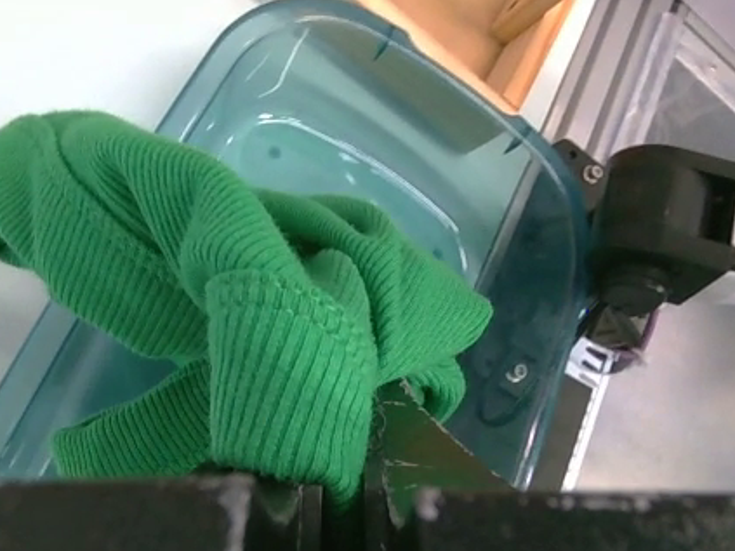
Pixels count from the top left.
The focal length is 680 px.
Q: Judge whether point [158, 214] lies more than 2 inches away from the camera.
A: Yes.
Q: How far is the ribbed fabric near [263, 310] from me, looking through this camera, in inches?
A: About 3.4 inches.
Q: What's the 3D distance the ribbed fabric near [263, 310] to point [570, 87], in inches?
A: About 20.5 inches.
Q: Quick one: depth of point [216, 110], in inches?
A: About 14.0 inches.
